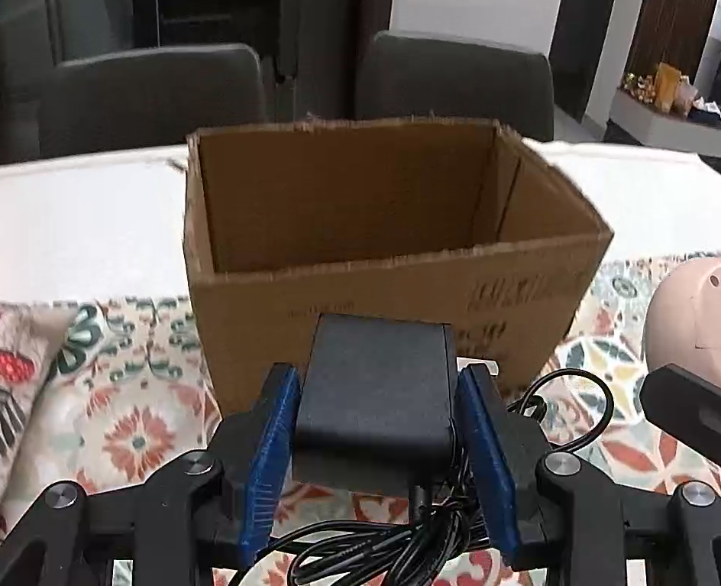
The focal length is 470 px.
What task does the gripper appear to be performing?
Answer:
The gripper appears to be moving a black power adapter with its cable, possibly to place it in the open cardboard box.
Work out how far the black power adapter near 376,396 is from the camera's viewpoint. (Unit: m) No need to be exact. Reply in plain English.
Answer:
Looks like 0.12 m.
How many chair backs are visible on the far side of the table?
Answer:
Two chair backs.
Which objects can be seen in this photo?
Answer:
The photo shows an open cardboard box, a black adapter with a cable, a gripper, a patterned cloth, a white table, dark chairs and part of a rounded pink object.
the surface at 716,157 vs the surface at 103,296, which is further away
Reply in plain English.
Answer:
Farther: the surface at 716,157
Estimate the distance between the camera and the open cardboard box near 384,266. (Unit: m) No need to be exact. Reply in plain English.
Answer:
I'd estimate 0.21 m.
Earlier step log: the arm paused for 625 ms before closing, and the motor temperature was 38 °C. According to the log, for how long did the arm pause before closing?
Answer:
625 ms.
